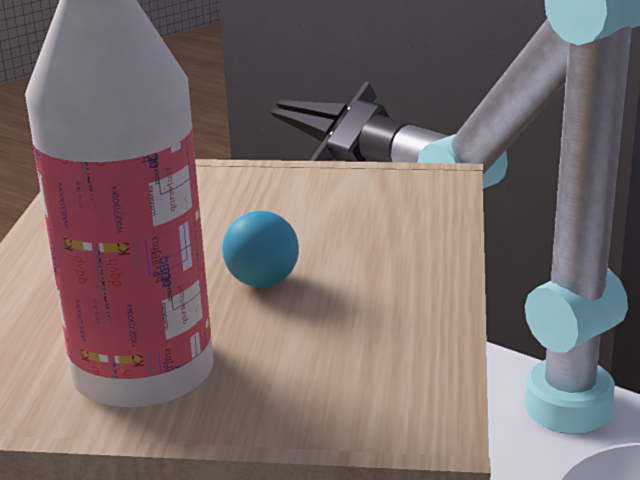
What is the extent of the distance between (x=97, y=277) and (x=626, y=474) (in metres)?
0.583

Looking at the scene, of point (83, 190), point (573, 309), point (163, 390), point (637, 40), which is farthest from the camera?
point (637, 40)

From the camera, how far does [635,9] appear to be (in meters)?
0.837

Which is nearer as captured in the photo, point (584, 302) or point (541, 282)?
point (584, 302)

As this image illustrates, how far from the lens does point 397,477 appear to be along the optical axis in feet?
1.519

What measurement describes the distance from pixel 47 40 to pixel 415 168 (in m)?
0.319

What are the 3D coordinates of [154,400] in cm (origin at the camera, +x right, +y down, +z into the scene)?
(-7.3, 7.1, 50.6)

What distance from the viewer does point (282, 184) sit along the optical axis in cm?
70.9

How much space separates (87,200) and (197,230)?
55 millimetres

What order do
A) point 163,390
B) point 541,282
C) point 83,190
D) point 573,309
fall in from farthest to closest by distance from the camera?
point 541,282 > point 573,309 > point 163,390 > point 83,190

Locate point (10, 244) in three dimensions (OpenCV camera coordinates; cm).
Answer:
(-17.6, 0.3, 64.9)

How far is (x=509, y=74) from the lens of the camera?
95.7 centimetres

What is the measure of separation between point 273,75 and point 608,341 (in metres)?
0.708

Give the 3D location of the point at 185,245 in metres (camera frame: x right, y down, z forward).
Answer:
(-0.057, 0.002, 0.486)

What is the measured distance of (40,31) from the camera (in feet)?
12.463

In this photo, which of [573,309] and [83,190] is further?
[573,309]

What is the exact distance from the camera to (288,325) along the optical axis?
1.843 feet

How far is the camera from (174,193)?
47.1cm

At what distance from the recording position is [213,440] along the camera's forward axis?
48.2 centimetres

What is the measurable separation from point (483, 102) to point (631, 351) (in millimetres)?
933

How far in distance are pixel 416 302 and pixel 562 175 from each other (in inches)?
14.89

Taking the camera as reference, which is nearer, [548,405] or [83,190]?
[83,190]

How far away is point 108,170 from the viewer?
0.453 metres
